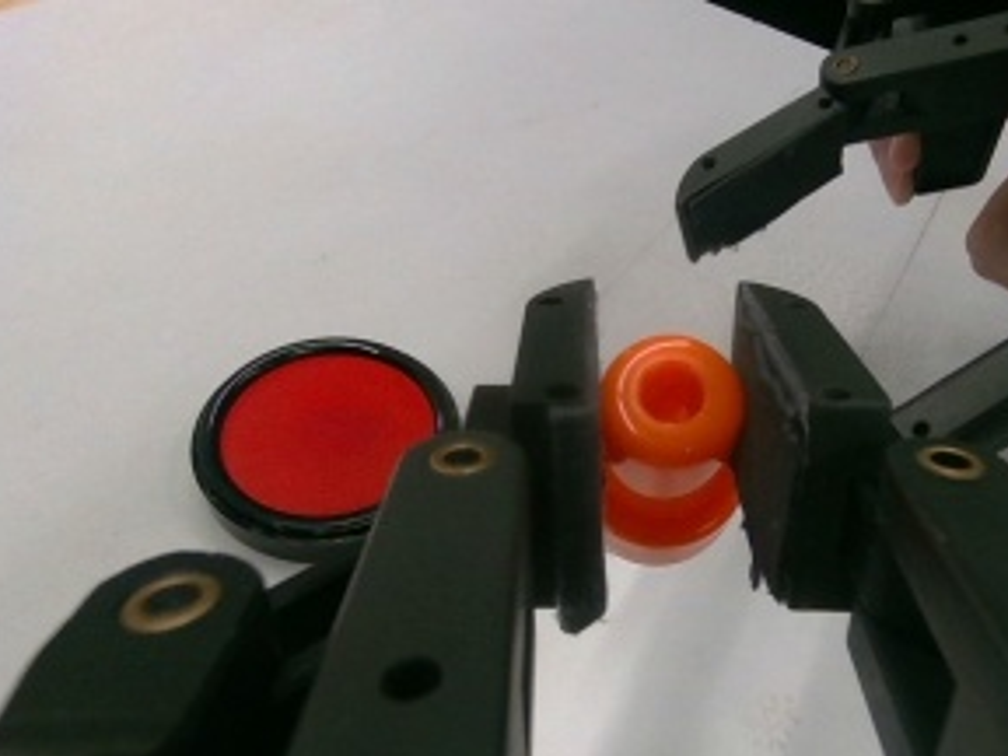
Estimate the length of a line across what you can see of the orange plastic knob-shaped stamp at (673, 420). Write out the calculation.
Physical size: about 3.3 cm
Edge pixels: (673, 337), (673, 561)
Size in the image = 561 - 337 = 224 px
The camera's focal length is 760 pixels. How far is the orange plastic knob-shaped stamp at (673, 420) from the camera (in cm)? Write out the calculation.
Distance = focal length * physical size / size in the image = 760 * 3.3 / 224 = 11.2 cm
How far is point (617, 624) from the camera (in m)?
0.197
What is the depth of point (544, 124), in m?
0.342
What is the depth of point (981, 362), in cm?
13.1
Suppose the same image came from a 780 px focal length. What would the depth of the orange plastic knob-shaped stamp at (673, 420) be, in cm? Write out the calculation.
Distance = focal length * physical size / size in the image = 780 * 3.3 / 224 = 11.5 cm
